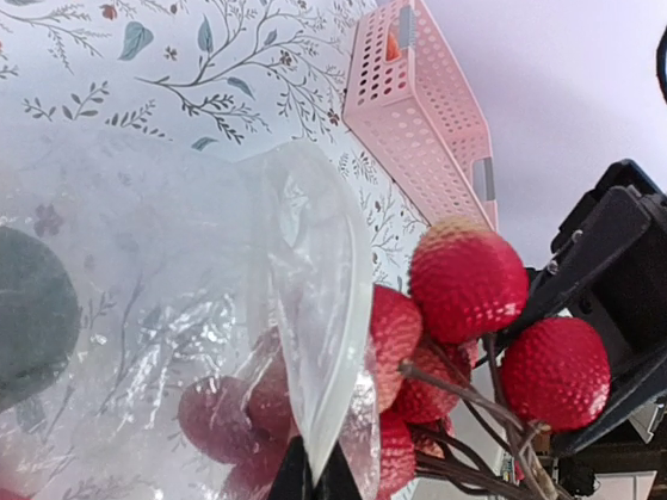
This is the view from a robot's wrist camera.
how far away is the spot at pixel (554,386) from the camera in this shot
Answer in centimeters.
approximately 9.5 cm
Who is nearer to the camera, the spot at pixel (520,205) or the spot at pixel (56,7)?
the spot at pixel (56,7)
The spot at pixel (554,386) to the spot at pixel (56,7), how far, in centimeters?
approximately 27.3 cm
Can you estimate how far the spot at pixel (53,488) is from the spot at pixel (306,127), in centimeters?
approximately 31.0 cm
